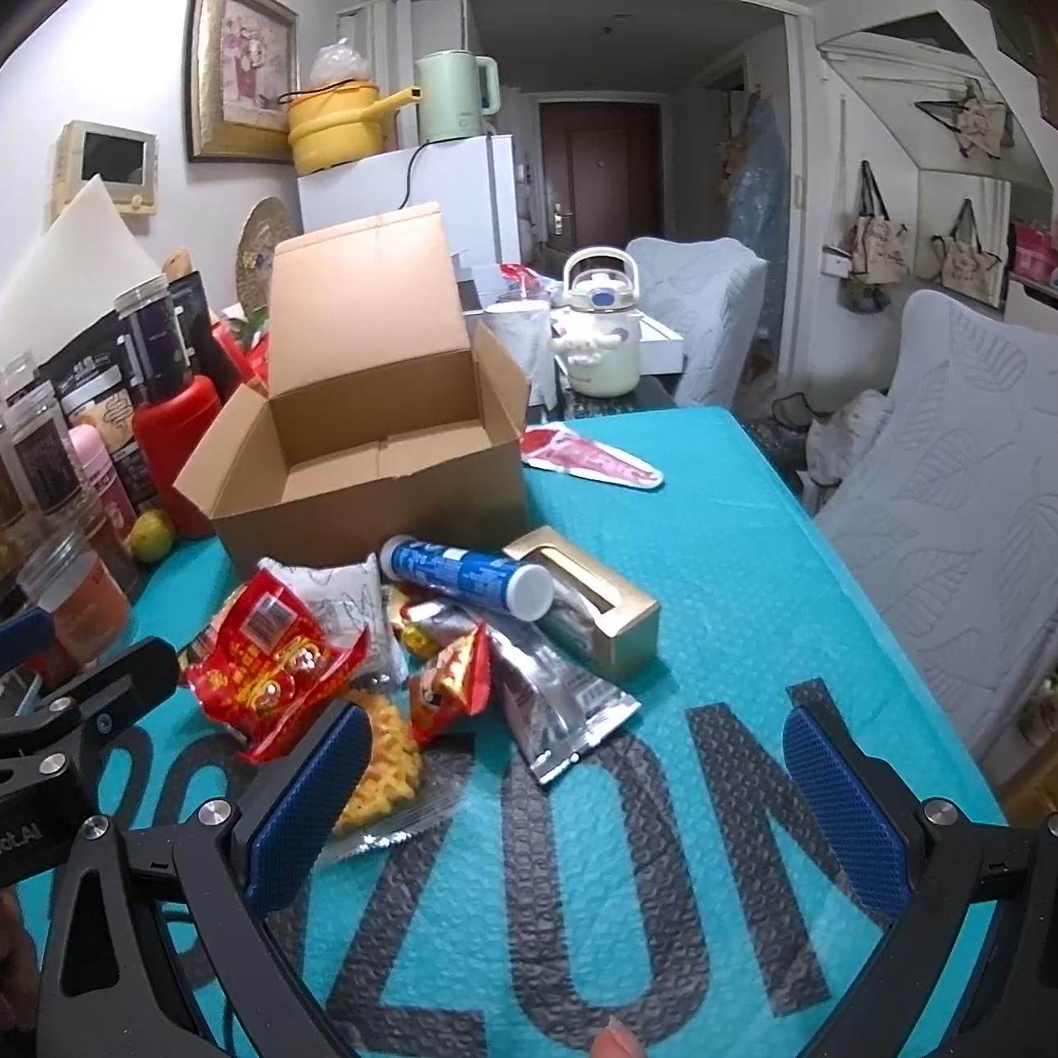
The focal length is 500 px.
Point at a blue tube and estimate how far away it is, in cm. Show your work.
Pixel: (467, 570)
Endpoints: (459, 601), (473, 550)
Span in pixels = √((473 - 459)² + (601 - 550)²) = 53 px
Physical span ≈ 2.9 cm
Depth = focal length · physical span / span in pixels = 500 · 2.9 / 53 = 27.4 cm
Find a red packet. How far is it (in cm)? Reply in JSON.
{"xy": [280, 660], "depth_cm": 22.2}
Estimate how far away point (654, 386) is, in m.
0.66
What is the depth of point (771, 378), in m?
1.88
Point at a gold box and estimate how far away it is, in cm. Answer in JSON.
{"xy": [597, 611], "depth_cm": 26.3}
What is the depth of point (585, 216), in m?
3.19
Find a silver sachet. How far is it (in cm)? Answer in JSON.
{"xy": [565, 701], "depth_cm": 23.8}
